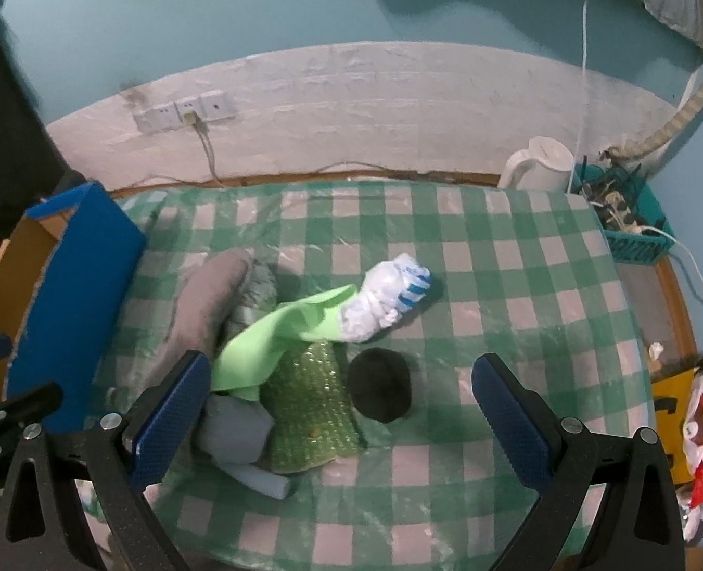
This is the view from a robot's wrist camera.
> How far is the point at <182, 258> from me, looking through this camera? [centimetres]
33.8 centimetres
> Need the farther of the point at <552, 117> and the light green cloth at <280, 340> from the camera.
the point at <552, 117>
> How far is it from the point at <274, 418> over to the light green cloth at <280, 340>? [centimetres]
6.8 centimetres
> Under 50 centimetres from the camera, the point at <440, 119>? (Y/N)
N
> Depth reading at the point at <282, 377>? [centimetres]
26.7 centimetres
> Which is the far one, the point at <503, 189> or the point at <274, 418>?
the point at <503, 189>
> I want to know how far the point at <104, 80> is from the camera. [centimetres]
56.8 centimetres
> how far between the point at <503, 189> and the point at <282, 377>
[centimetres]
31.7 centimetres
